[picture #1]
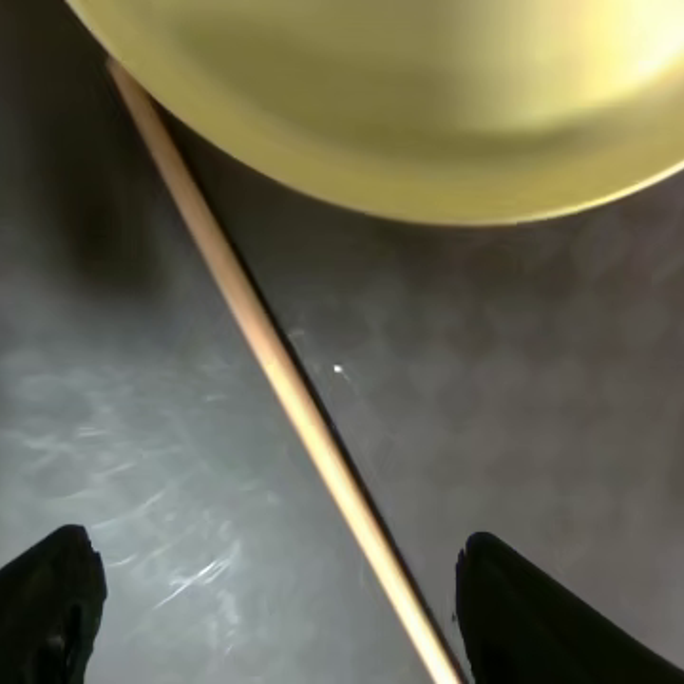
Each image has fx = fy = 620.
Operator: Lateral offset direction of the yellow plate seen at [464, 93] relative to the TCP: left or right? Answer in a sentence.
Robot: The yellow plate seen at [464, 93] lies to the gripper's right.
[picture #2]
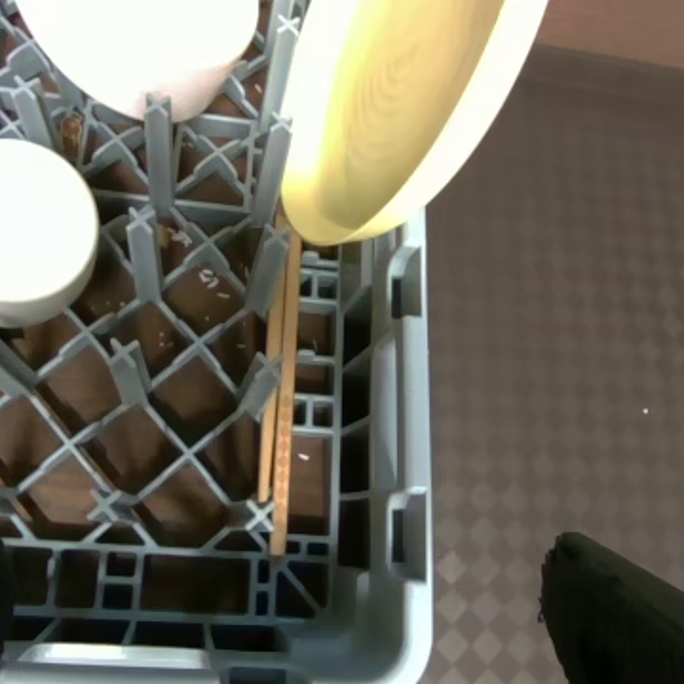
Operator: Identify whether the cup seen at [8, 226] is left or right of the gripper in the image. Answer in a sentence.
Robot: For alignment with the cup seen at [8, 226], the direction of travel is left.
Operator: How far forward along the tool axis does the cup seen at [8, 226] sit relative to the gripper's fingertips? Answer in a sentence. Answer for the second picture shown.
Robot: The gripper's remaining advance to be level with the cup seen at [8, 226] is 0.139m.
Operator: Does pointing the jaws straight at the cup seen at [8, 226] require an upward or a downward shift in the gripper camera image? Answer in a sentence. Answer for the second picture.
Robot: To aim directly at the cup seen at [8, 226], the end effector must shift, in its own camera frame, up.
